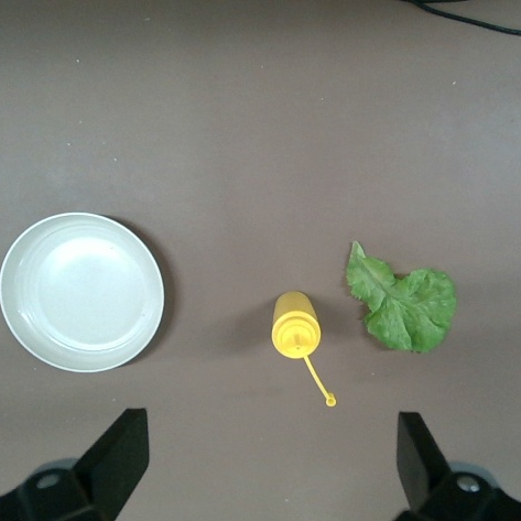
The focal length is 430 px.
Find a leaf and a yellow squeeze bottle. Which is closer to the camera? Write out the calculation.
Leaf: pixel (413, 307), depth ~ 54.7 cm
Yellow squeeze bottle: pixel (295, 324), depth ~ 40.5 cm
Comparison: 40.5 < 54.7
Closer: yellow squeeze bottle
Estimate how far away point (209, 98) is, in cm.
52.2
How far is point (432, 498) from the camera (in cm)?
10.1
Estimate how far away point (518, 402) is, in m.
0.58
